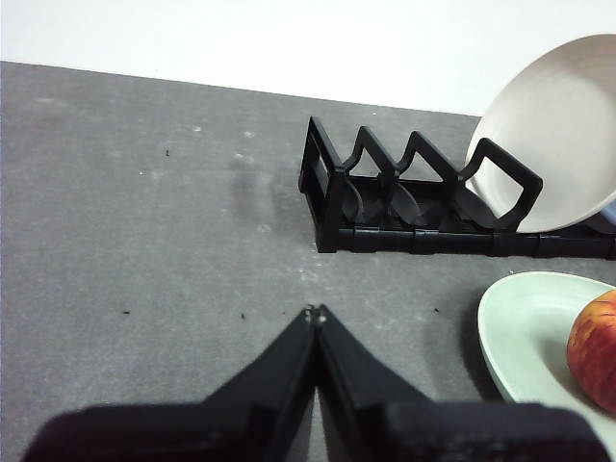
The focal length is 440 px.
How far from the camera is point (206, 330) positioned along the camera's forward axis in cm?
27.2

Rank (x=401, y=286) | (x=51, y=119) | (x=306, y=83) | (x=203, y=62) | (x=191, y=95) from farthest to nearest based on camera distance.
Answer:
(x=306, y=83) > (x=203, y=62) > (x=191, y=95) > (x=51, y=119) > (x=401, y=286)

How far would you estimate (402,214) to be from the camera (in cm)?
40.5

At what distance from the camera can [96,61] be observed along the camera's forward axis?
2.163 feet

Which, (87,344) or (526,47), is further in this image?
(526,47)

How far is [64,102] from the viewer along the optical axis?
0.53 metres

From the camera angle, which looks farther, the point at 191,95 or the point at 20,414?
the point at 191,95

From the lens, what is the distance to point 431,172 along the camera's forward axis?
55.7 centimetres

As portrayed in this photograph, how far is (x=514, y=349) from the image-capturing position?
0.984ft

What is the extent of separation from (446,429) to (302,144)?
20.37 inches

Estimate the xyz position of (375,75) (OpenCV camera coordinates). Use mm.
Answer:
(102, -264, 740)

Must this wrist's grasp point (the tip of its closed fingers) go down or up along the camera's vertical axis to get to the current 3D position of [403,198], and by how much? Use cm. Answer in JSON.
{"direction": "up", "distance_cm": 5.9}

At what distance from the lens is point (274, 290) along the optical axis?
0.31 metres

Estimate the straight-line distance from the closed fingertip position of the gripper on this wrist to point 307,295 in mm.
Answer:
185

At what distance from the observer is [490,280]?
0.37 meters

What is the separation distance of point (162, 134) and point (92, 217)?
185 millimetres

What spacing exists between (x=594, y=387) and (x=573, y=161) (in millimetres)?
234

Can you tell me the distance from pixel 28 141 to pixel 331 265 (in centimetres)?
32.8

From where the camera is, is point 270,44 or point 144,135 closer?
point 144,135

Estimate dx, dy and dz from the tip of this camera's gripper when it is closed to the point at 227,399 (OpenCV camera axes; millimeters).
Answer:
(-16, 3, -54)

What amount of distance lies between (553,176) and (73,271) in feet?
1.38

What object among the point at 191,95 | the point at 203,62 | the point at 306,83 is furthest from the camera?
the point at 306,83

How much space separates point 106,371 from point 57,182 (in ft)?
0.71

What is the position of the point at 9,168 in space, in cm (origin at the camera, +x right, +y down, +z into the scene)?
(-26.9, -5.5, 38.6)

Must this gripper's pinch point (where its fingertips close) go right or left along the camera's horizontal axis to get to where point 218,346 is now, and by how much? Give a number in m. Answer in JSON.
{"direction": "left", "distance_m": 0.058}

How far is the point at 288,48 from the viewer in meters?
0.69

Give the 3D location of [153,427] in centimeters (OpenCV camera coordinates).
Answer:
(-2.0, 2.4, 5.4)
